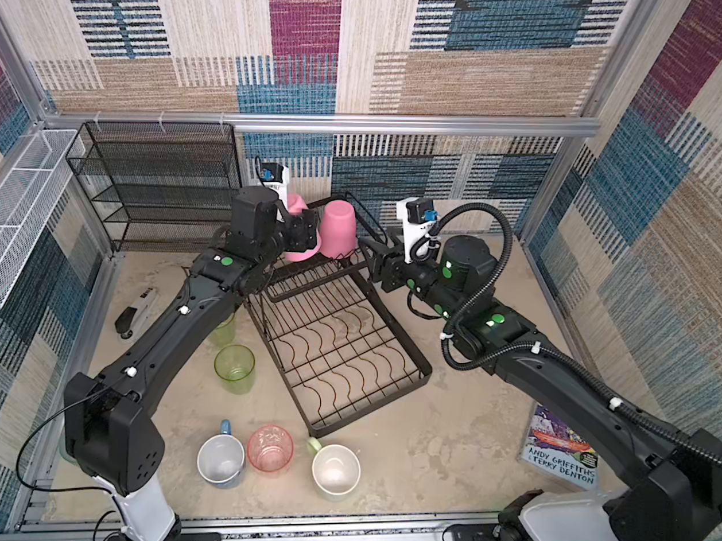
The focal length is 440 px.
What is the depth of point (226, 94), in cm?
93.7
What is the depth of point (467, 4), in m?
0.808
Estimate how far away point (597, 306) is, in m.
0.987
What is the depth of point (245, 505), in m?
0.805
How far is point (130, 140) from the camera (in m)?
1.015
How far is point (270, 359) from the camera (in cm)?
96.9
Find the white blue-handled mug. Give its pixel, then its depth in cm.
(220, 457), 82.9 cm
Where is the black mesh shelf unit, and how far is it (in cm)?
(112, 160), 104.9 cm
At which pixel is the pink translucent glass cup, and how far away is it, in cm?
(270, 447), 86.2 cm
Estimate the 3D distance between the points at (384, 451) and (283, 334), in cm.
33.1
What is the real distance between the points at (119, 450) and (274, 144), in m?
0.789
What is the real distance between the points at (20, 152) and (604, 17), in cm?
116.3
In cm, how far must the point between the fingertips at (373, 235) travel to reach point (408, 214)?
12.0
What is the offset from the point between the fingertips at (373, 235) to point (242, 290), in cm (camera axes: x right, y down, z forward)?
-20.3, 9.0, -15.5
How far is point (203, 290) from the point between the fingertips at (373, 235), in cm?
32.4
